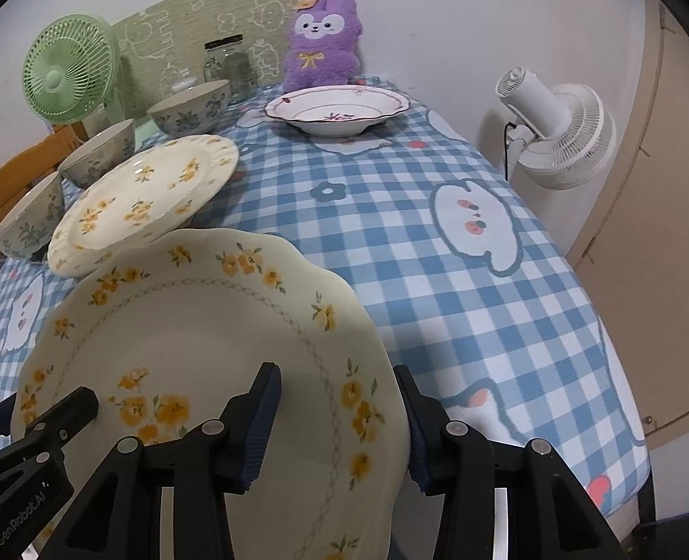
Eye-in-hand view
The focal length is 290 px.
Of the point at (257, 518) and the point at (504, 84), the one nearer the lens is the point at (257, 518).
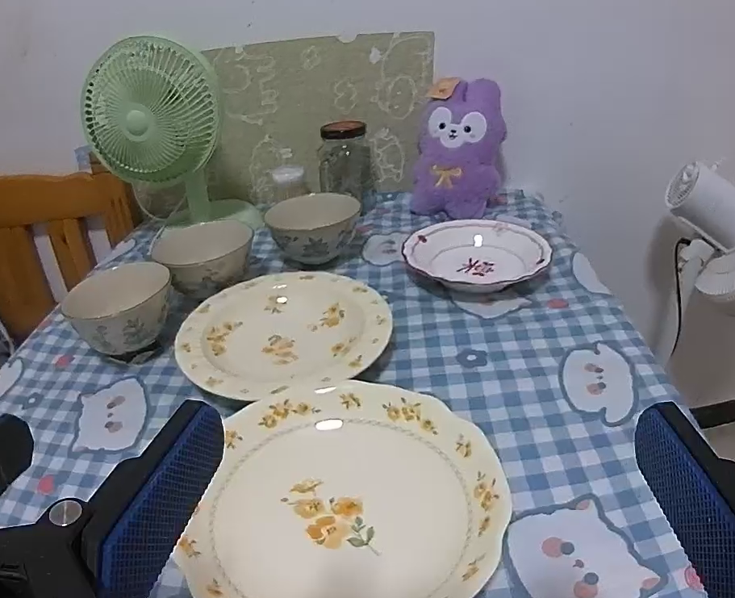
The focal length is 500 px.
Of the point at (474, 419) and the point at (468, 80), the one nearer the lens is the point at (474, 419).
